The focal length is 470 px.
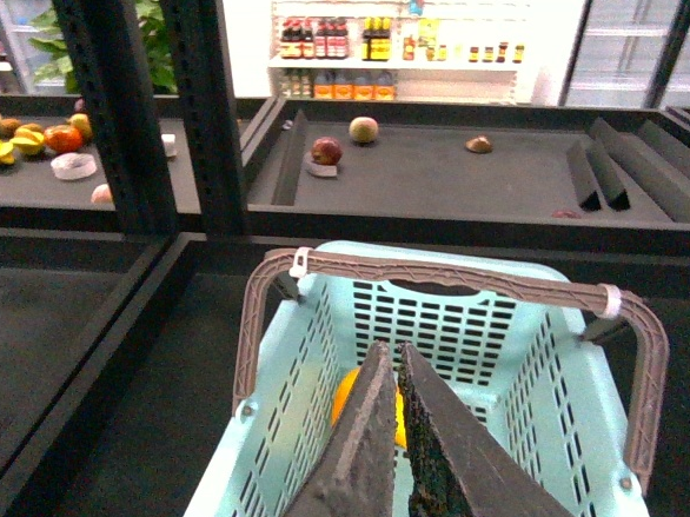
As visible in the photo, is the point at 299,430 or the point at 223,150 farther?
the point at 223,150

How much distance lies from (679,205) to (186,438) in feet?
3.55

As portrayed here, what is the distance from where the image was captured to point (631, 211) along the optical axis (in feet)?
3.41

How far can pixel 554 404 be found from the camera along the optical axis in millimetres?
424

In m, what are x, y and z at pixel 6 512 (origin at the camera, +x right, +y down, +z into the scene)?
(-0.307, 0.231, 0.423)

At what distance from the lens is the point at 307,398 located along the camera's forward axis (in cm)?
47.7

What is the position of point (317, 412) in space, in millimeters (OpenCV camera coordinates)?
(-30, 168, 511)

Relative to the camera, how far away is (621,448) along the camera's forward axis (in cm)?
31.5

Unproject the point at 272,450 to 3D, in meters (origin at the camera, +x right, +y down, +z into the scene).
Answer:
(-0.060, 0.158, 0.386)

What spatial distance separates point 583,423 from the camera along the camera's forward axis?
1.198 feet

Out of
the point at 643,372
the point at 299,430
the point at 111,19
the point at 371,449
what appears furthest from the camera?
the point at 111,19

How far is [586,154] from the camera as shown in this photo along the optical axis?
4.055 ft

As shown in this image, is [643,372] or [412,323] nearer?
[643,372]

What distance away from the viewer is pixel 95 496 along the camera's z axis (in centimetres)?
49.0

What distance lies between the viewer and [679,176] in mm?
1189

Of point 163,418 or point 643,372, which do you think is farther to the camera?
point 163,418

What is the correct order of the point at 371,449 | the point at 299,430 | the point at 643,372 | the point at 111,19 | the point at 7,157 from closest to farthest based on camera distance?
the point at 371,449 → the point at 643,372 → the point at 299,430 → the point at 111,19 → the point at 7,157

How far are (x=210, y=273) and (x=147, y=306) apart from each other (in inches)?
6.69

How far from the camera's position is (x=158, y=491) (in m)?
0.49

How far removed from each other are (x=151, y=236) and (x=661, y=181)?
1.12 m

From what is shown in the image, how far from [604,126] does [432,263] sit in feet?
4.35

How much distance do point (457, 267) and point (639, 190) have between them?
3.432ft

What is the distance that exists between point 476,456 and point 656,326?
0.29m
